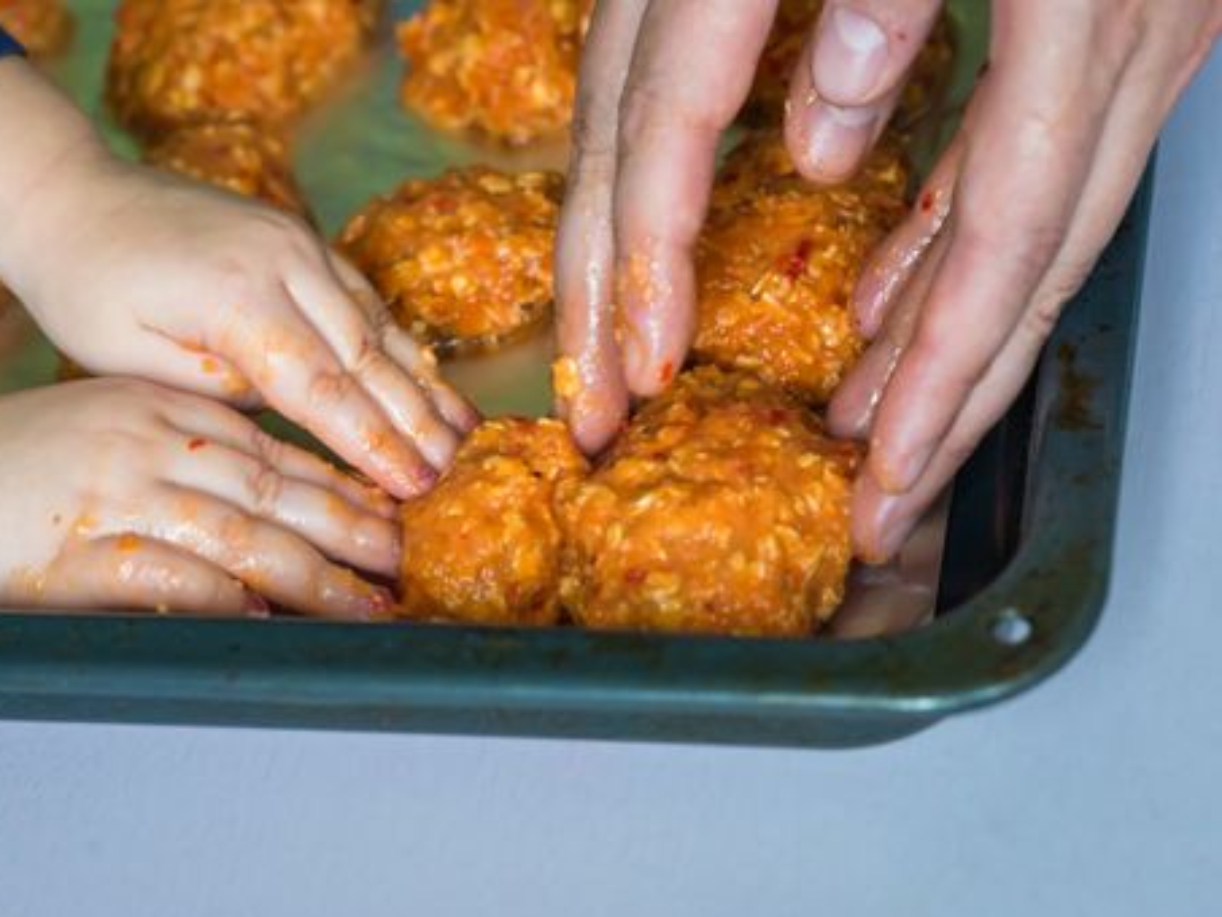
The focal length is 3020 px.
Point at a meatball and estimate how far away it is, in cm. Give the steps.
Location: (710, 516)
Endpoints: (565, 570), (856, 462)
Span in the image = √((856 - 565)² + (570 - 462)²) = 310 px
Real span ≈ 6.3 cm
Depth = focal length · real span / span in the image = 3020 · 6.3 / 310 = 61.4 cm
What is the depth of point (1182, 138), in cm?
71.0
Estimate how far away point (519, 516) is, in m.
0.631
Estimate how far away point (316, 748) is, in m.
0.603
